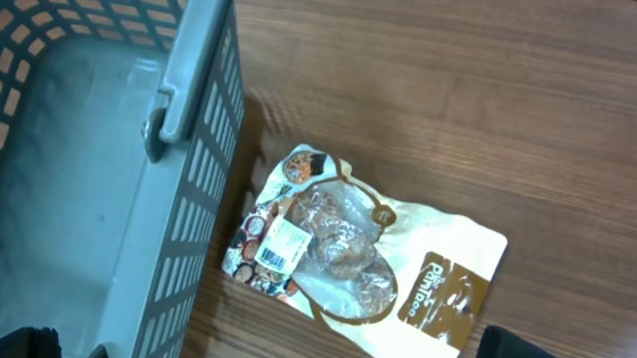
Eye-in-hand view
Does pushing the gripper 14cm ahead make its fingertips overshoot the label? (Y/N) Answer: N
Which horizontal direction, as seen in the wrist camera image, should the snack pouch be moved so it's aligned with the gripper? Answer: left
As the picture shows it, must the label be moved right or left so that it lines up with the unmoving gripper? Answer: left
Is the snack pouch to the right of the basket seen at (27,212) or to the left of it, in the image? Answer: right
